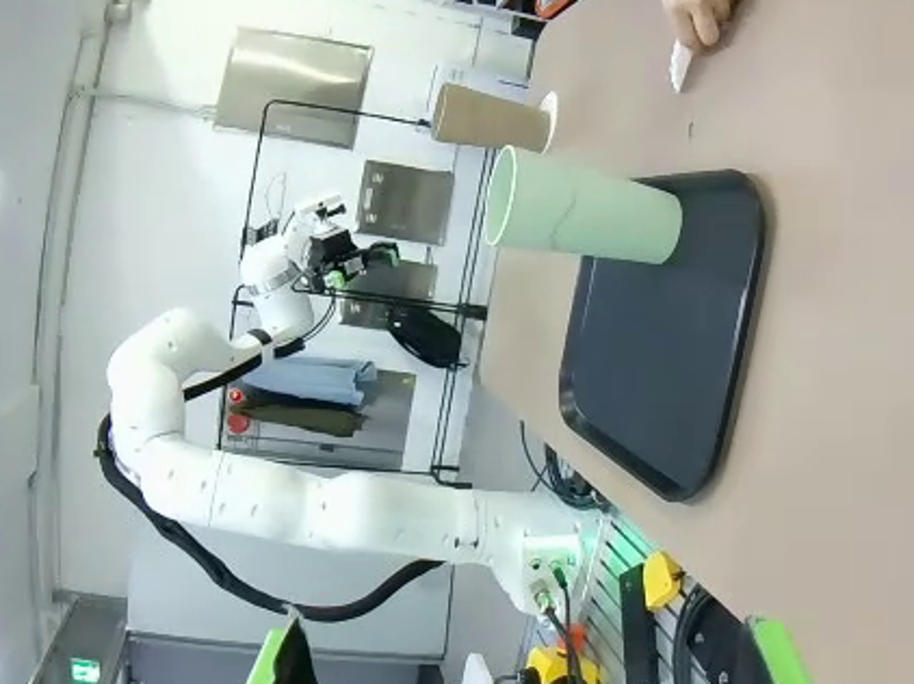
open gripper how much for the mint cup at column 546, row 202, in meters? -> 0.071 meters.
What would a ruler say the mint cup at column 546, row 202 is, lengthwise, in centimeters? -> 17.1 centimeters.
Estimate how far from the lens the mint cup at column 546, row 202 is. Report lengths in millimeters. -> 609 millimeters.
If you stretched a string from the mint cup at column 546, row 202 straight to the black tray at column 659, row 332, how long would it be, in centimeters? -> 15.9 centimeters.
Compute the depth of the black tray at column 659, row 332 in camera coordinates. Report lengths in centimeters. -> 68.6 centimeters.
